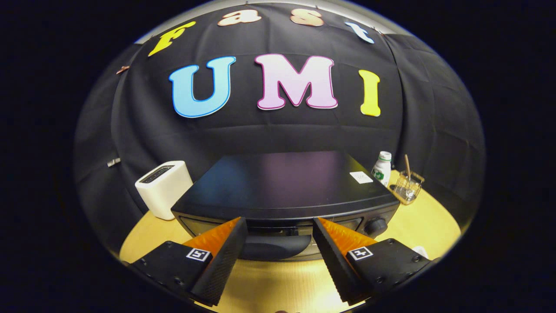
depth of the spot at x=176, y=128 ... 19.4 in
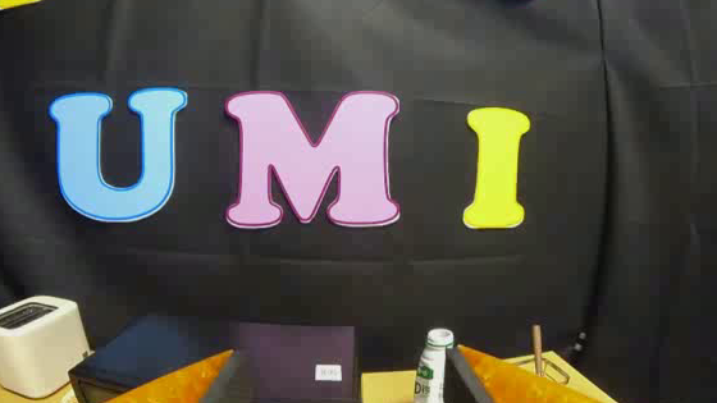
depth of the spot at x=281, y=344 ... 19.8 in
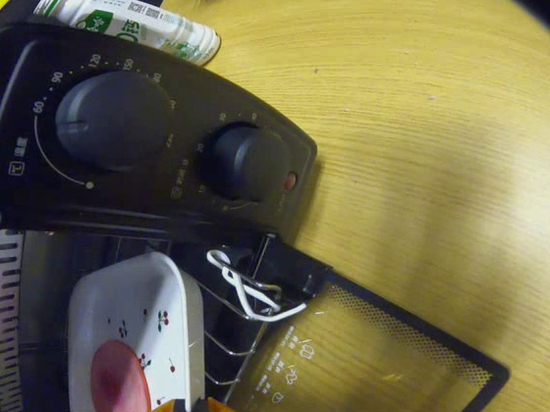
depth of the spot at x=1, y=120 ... 2.5 in
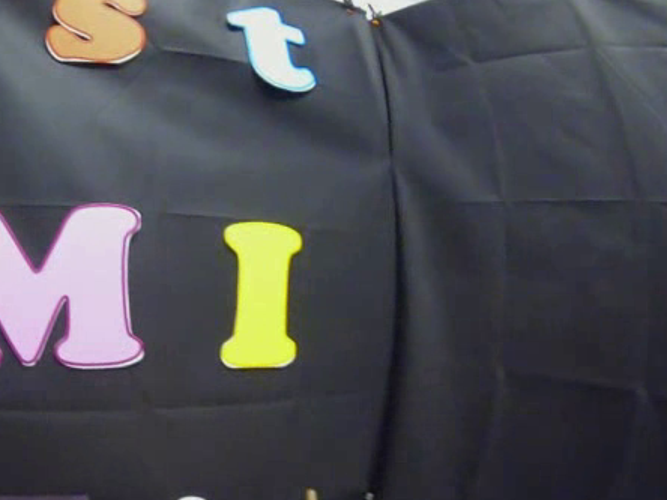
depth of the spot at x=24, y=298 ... 27.7 in
